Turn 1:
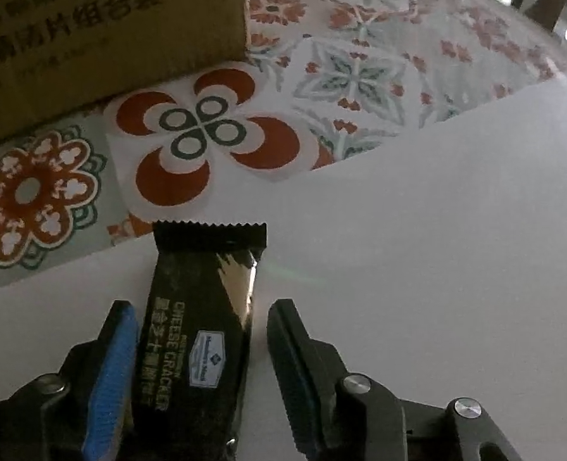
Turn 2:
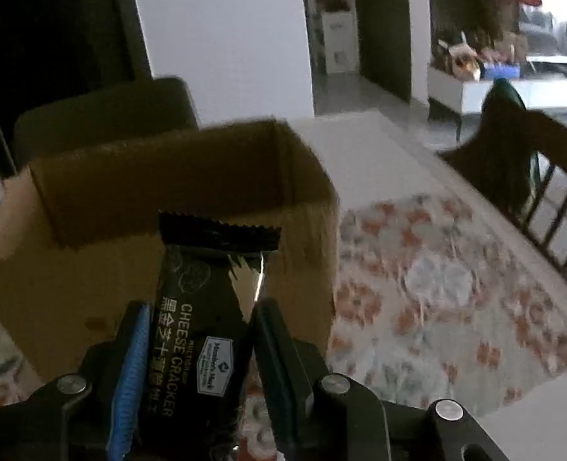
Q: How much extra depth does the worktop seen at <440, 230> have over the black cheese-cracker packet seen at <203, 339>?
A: 0.319 m
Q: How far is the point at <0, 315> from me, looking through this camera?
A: 0.204 m
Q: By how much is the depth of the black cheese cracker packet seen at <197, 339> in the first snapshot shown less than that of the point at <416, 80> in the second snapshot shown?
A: 2.465 m
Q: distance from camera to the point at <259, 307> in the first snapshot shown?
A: 0.134 m
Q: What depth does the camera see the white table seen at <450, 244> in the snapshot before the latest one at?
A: 0.151 m
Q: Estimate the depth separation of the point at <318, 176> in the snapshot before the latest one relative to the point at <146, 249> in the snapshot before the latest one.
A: 0.022 m
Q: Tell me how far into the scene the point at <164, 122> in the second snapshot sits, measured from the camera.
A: 0.682 m
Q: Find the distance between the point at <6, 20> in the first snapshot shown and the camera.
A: 0.121 m
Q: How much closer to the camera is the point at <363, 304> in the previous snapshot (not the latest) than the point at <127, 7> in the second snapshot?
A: 0.968 m
